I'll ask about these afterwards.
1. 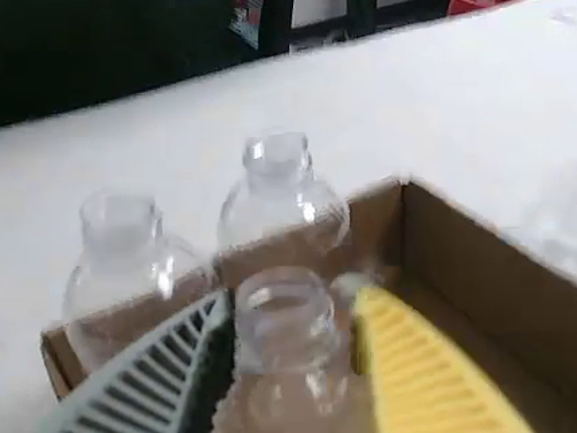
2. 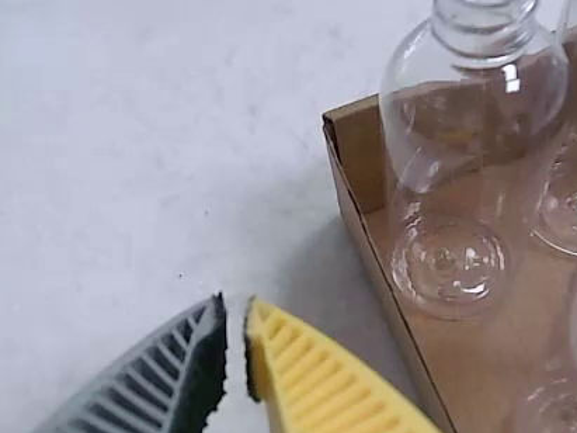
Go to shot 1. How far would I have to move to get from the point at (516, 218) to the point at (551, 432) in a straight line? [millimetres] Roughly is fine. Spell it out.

One hundred twenty-one millimetres

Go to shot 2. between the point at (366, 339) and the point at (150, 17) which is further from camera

The point at (150, 17)

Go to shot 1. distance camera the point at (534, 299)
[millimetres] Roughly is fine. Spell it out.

Two hundred forty-seven millimetres

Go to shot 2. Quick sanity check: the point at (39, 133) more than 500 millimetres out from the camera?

No

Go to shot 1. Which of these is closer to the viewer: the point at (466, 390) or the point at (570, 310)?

The point at (466, 390)

